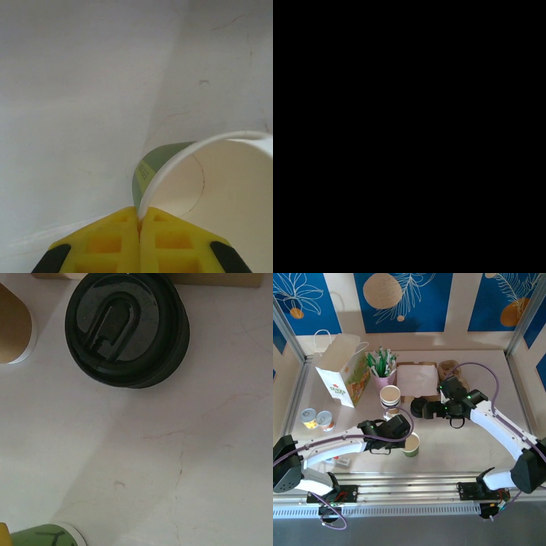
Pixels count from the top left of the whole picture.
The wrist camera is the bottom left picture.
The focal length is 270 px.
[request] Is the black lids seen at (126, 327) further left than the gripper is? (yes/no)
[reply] yes
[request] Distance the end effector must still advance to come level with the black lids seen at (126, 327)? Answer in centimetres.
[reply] Approximately 13.4 cm.
